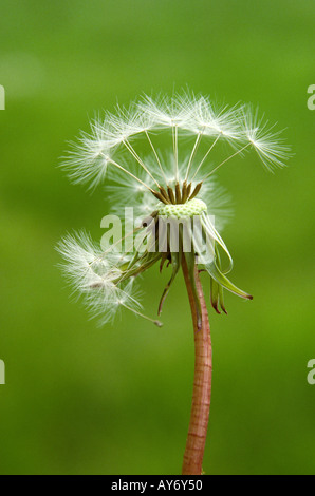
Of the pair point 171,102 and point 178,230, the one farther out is point 171,102.
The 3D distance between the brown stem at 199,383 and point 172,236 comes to three centimetres.
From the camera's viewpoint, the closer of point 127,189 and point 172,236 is point 172,236.
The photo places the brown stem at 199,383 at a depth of seventeen centimetres.
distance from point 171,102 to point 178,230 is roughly four centimetres
